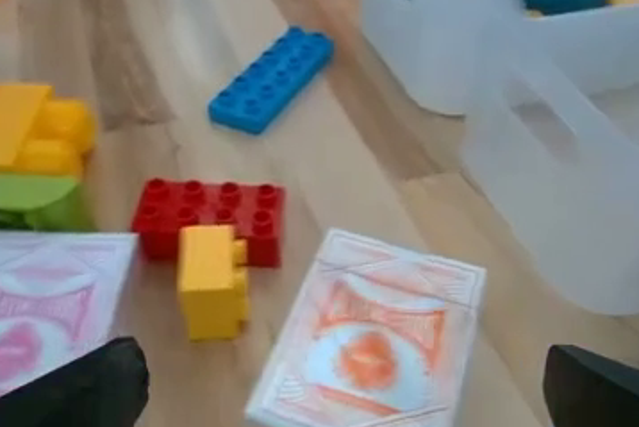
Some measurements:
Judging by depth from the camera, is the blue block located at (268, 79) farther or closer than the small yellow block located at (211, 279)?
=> Farther
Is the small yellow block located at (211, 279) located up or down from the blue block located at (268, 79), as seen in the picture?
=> Down
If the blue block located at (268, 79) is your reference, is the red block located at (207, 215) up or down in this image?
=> Down
